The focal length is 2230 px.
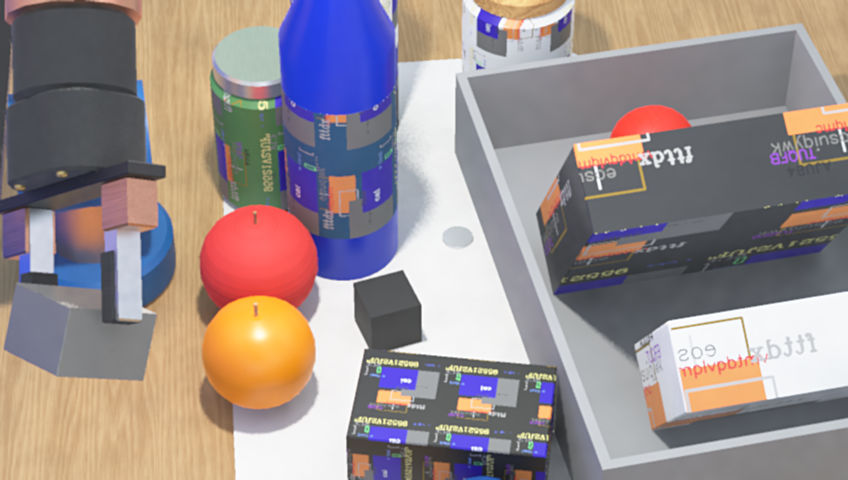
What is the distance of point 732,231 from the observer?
1.445 metres

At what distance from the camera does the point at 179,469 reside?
1419mm

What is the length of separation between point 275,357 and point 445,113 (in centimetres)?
33.0

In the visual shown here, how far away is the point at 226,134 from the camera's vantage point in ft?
5.064

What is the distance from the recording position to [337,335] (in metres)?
1.501

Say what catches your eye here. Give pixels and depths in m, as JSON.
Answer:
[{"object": "box", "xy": [696, 199], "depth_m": 1.396}, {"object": "block", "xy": [76, 334], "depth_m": 0.976}]

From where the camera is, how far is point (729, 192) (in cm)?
140.0

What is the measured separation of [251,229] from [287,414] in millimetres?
125

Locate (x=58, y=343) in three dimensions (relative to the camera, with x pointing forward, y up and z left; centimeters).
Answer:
(97.5, -4.5, 16.0)

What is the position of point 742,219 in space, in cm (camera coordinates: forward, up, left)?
(141.9, 1.3, -20.3)

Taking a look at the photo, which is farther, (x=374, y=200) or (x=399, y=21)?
(x=399, y=21)

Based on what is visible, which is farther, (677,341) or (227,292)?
(227,292)

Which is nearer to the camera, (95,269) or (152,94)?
(95,269)

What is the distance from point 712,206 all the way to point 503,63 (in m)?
0.278

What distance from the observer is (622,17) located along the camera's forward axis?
175.8cm

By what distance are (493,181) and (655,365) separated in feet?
0.621

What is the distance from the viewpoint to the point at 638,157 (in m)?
1.399

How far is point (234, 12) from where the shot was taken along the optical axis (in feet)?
5.787
